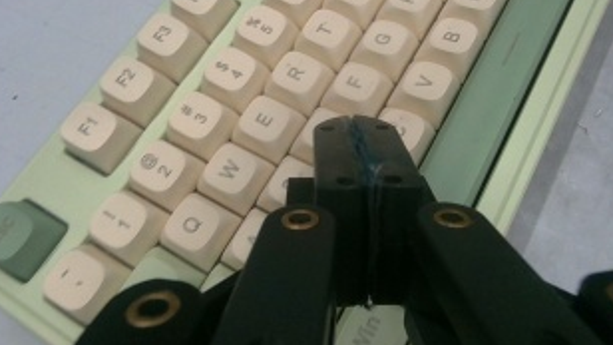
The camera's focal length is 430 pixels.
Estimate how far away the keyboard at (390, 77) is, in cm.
14.0
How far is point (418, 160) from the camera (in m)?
0.126
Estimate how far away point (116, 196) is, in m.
0.123
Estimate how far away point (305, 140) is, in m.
0.128
